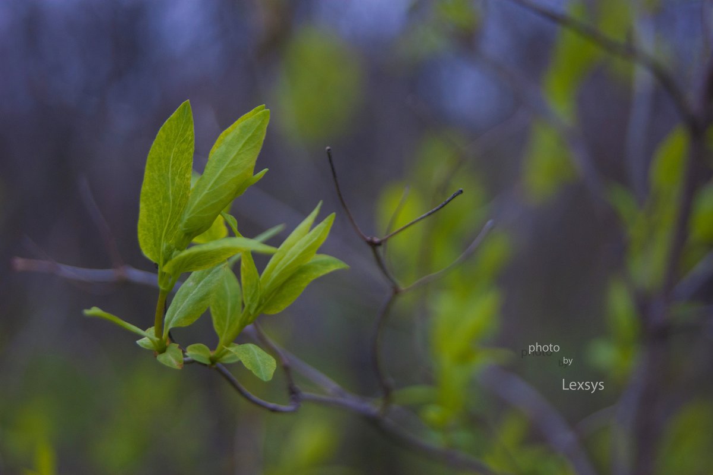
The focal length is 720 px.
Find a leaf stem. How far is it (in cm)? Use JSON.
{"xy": [160, 314], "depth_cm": 16.2}
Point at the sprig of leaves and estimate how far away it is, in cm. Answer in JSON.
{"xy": [213, 250], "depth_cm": 15.9}
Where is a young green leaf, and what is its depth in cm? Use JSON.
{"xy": [165, 183], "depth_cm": 16.1}
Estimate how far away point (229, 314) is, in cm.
17.6
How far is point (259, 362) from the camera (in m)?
0.161
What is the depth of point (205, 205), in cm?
16.0
